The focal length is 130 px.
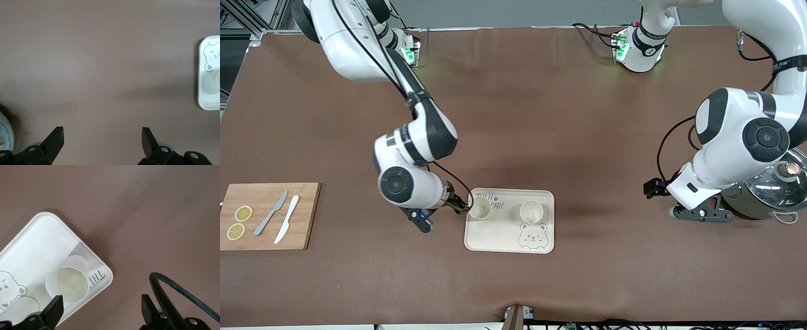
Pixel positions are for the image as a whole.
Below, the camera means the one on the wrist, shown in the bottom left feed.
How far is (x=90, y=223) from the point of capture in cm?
28.6

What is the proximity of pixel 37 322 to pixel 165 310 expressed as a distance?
0.093 m

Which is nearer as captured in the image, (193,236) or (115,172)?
(115,172)

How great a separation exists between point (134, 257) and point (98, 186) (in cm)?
17.4

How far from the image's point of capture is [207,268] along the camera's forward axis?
1.107 feet

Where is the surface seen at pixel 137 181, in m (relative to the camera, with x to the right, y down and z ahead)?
(0.054, -0.134, 0.264)

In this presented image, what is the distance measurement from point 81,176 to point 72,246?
14.5 cm

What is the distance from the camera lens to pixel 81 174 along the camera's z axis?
10.03 inches

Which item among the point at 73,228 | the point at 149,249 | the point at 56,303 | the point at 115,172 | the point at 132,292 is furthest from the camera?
the point at 132,292

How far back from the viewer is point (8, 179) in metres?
0.252

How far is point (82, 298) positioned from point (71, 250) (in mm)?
108

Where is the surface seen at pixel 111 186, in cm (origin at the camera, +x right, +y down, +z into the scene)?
(0.1, -12.2, 26.5)

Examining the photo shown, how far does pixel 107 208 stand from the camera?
0.911ft

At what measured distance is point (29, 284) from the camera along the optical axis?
320 millimetres

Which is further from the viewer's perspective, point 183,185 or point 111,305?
point 111,305

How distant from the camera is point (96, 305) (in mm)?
356

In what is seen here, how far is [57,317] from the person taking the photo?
0.132m

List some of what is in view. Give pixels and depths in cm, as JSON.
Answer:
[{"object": "tray", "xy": [38, 240], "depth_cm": 28.6}]
